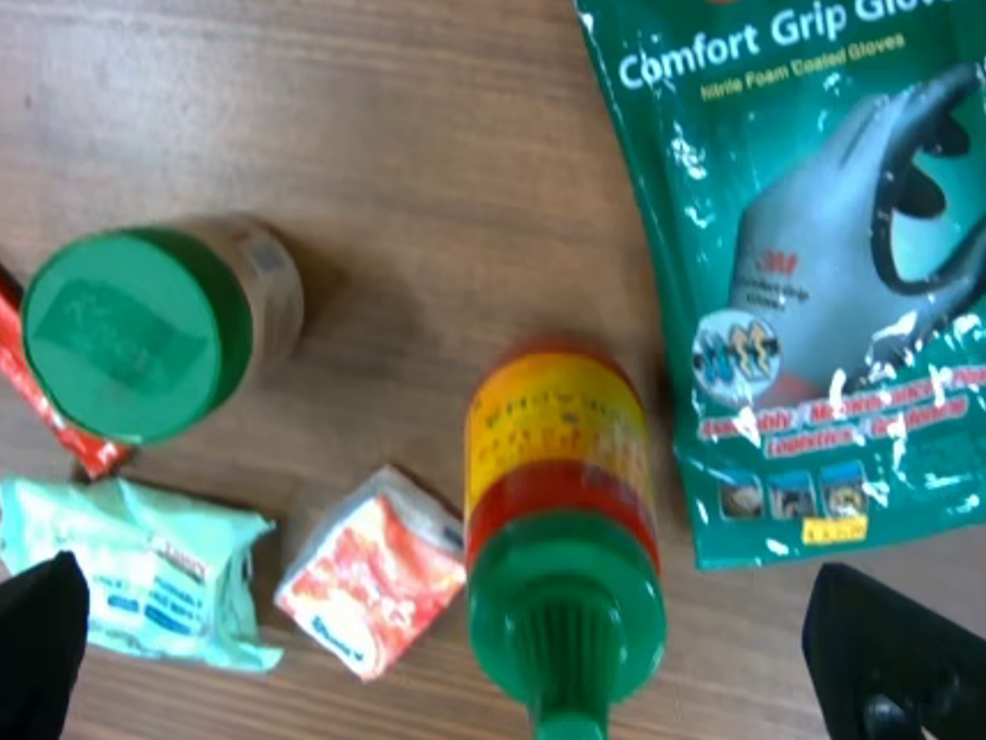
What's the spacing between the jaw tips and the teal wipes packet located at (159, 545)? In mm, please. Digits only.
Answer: 246
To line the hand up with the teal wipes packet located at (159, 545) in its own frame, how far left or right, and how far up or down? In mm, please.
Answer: left by 118, then down by 137
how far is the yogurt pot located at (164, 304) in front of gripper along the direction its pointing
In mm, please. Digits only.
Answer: 130
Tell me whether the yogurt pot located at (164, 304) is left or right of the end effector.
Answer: left
